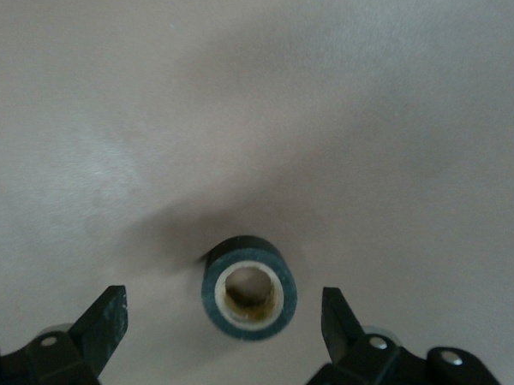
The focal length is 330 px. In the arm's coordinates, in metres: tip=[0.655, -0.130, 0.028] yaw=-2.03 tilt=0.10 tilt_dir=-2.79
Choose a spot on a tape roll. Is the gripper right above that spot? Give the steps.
Tape roll: pixel (250, 288)
Spot straight below the gripper: (224, 296)
Error right in the image ≈ 0.015 m
Error up in the image ≈ -0.004 m
Image right, in the arm's axes = (cos(yaw), sin(yaw)) = (cos(-2.03), sin(-2.03)) = (-0.443, -0.896)
Image up, in the arm's axes = (-sin(yaw), cos(yaw)) = (0.896, -0.443)
Move = error right × image right + error up × image up = 0.015 × (-0.443, -0.896) + (-0.004) × (0.896, -0.443) = (-0.010, -0.012) m
New position = tip + move = (0.655, -0.130) + (-0.010, -0.012) = (0.645, -0.142) m
Distance to move = √((-0.010)² + (-0.012)²) = 0.016 m
Lined up (within 0.02 m)? 0.016 < 0.02, so yes
